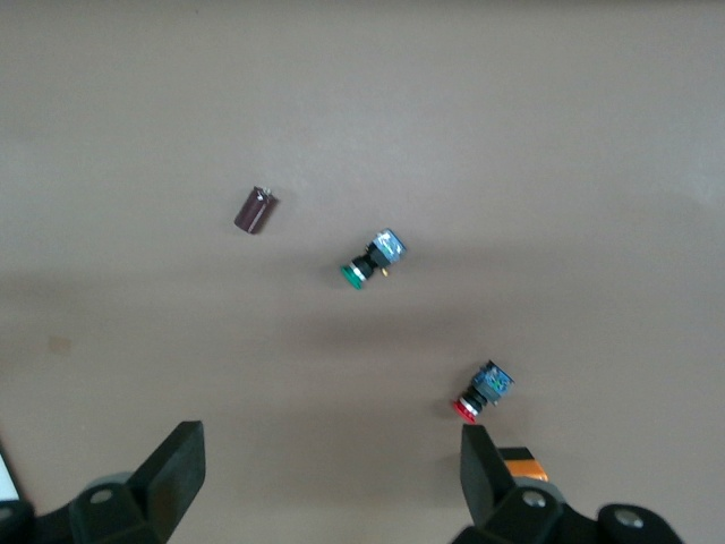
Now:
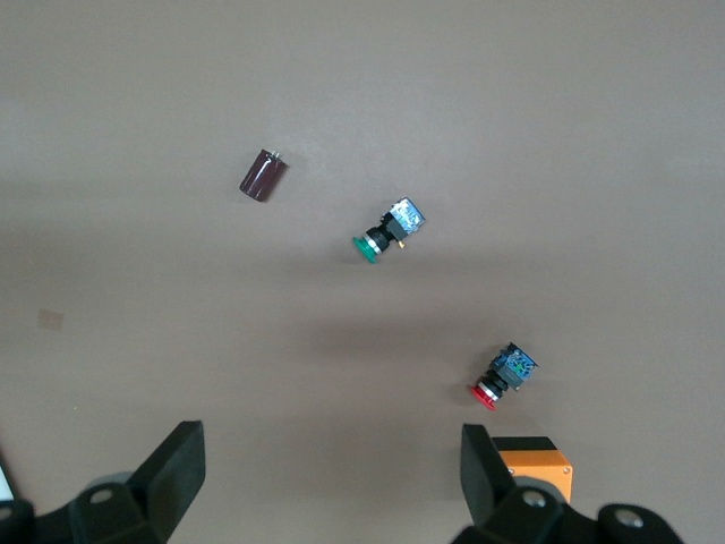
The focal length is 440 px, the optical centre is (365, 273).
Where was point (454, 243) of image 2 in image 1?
[434, 269]
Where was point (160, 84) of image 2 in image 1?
[159, 127]
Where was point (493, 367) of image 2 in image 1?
[473, 384]
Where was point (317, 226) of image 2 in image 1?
[307, 255]
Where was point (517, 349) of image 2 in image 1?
[494, 366]
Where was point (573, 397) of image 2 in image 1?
[549, 409]
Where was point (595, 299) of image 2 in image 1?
[567, 319]
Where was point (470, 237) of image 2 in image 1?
[449, 263]
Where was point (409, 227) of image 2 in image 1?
[391, 256]
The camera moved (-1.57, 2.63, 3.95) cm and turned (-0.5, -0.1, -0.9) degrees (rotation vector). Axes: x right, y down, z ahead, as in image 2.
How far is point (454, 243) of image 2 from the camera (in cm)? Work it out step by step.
In image 1: (434, 269)
Lens distortion: small
Without the rotation = (434, 269) rotated by (0.5, 0.1, 0.9) degrees = (435, 266)
Disparity in y = 266 - 243 = 23 px
Pixels from centre = 266 - 273 = -7 px
Depth = (focal length * move down - pixels from centre * move ahead) / disparity = (440 * 2.63 - (-7) * 3.95) / 23 = (1157.2 - (-27.65)) / 23 = 1184.85 / 23 = 51.5 cm
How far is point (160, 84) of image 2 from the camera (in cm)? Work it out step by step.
In image 1: (159, 127)
Lens distortion: small
Without the rotation = (159, 127) rotated by (0.5, 0.1, 0.9) degrees = (162, 120)
Disparity in y = 120 - 84 = 36 px
Pixels from centre = 120 - 273 = -153 px
Depth = (focal length * move down - pixels from centre * move ahead) / disparity = (440 * 2.63 - (-153) * 3.95) / 36 = (1157.2 - (-604.35)) / 36 = 1761.55 / 36 = 48.9 cm
